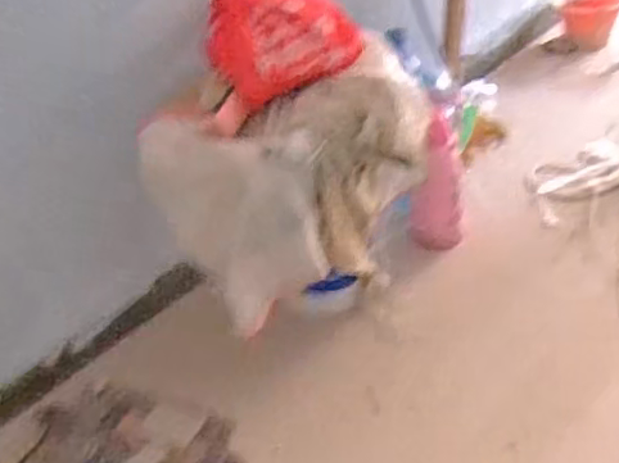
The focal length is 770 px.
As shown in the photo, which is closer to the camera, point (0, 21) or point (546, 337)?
point (0, 21)

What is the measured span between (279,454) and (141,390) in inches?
15.17

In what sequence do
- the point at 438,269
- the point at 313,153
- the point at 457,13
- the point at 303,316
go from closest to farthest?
the point at 313,153, the point at 303,316, the point at 438,269, the point at 457,13

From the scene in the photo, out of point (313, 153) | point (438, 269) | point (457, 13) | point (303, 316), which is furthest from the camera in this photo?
point (457, 13)

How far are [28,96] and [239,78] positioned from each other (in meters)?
0.492

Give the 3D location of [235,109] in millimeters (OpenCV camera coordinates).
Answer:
(-147, -244, 1553)

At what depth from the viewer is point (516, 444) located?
166.1 cm

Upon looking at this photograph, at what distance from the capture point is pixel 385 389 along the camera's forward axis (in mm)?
1796

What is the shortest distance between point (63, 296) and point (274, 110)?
71.9 cm

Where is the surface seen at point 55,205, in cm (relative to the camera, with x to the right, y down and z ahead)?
(-59.0, -6.0, 183.2)

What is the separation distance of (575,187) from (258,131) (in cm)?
118.0

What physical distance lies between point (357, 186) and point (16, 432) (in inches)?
37.78

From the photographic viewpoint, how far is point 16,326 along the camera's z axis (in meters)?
1.808

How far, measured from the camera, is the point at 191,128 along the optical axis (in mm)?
1566

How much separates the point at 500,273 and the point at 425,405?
43.2 cm

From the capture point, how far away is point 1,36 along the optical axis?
1.607 metres

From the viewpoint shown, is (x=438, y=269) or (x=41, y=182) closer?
(x=41, y=182)

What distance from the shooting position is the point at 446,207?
2.012 m

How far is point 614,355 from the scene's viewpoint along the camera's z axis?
1.768m

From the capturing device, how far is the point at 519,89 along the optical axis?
8.717 ft

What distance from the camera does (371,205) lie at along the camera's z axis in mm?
1761

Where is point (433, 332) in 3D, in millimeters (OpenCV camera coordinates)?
(305, 249, 1887)

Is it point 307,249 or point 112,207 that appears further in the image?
point 112,207
